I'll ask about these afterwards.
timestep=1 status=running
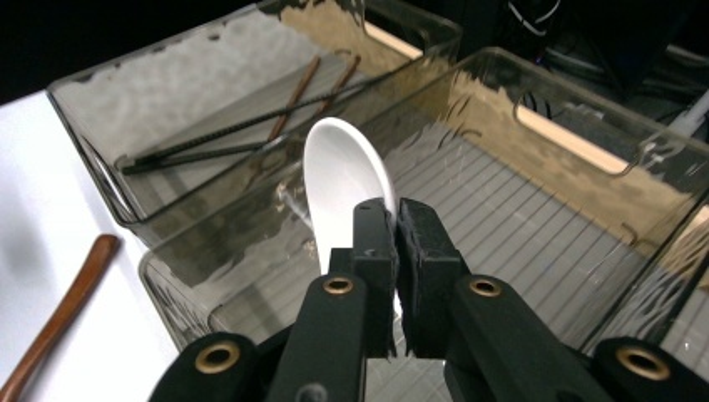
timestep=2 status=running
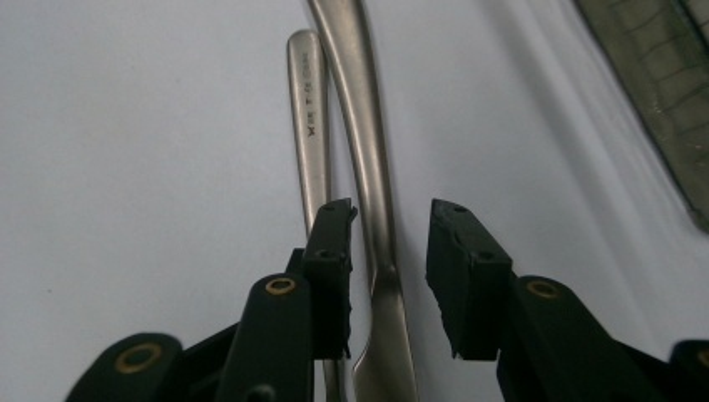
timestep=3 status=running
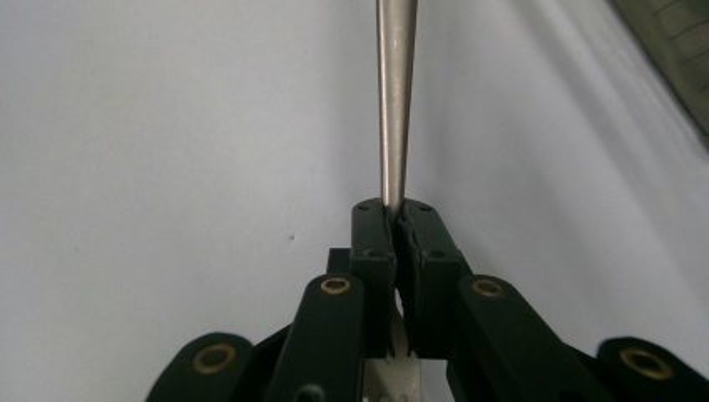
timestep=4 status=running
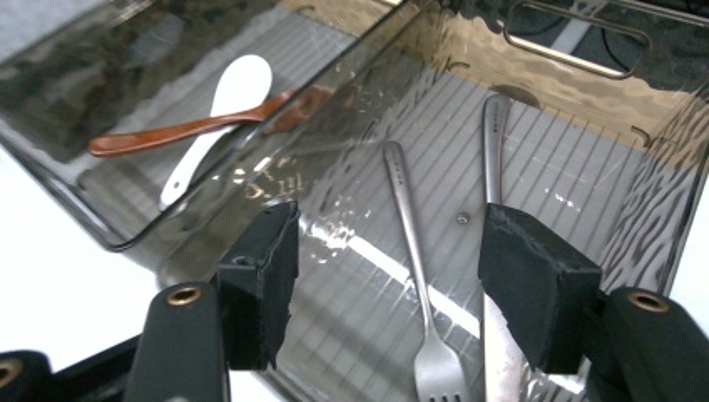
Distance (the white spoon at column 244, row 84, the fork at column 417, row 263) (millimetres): 182
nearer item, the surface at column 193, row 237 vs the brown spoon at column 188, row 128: surface at column 193, row 237
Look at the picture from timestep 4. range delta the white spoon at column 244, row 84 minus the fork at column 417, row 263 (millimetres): 66
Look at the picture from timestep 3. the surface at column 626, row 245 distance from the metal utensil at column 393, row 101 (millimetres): 102
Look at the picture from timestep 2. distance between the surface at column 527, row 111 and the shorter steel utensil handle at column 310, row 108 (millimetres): 75
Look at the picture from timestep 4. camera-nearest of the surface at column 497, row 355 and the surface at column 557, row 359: surface at column 557, row 359
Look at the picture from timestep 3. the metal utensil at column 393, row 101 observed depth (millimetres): 81
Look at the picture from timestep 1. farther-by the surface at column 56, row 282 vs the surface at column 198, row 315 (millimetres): 41
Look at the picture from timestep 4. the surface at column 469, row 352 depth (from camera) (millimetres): 182
